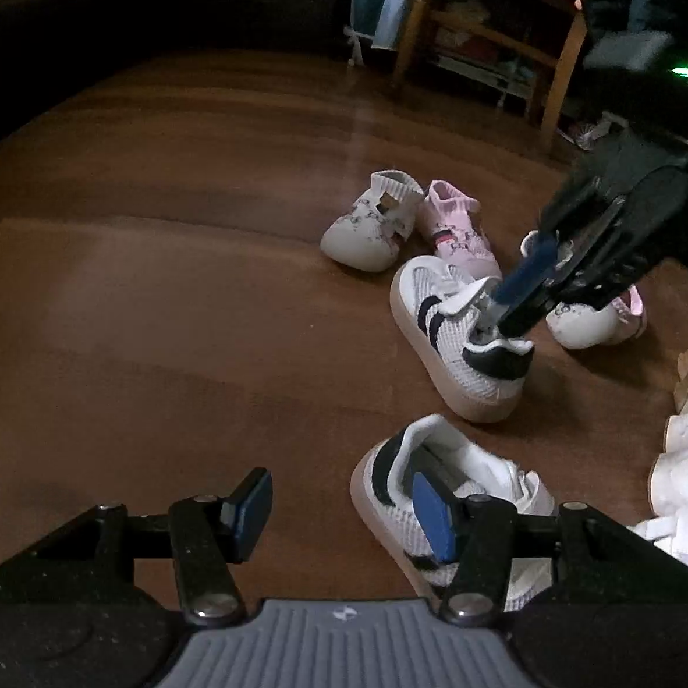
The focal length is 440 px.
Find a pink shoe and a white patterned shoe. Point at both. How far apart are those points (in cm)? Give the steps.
Pink shoe: at (455, 230), depth ~ 40.0 cm
White patterned shoe: at (370, 220), depth ~ 37.7 cm
Gap across the image ~ 8.4 cm
Depth gap = 40.0 - 37.7 = 2.3 cm
Straight-line distance = sqrt(gap across the image**2 + depth gap**2) = sqrt(8.4**2 + 2.3**2) = 8.7 cm
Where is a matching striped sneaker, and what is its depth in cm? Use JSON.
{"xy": [396, 500], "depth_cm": 20.0}
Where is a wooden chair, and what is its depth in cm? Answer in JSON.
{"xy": [493, 37], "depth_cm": 70.3}
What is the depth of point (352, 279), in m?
0.38
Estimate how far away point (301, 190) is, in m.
0.47
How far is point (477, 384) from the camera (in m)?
0.28
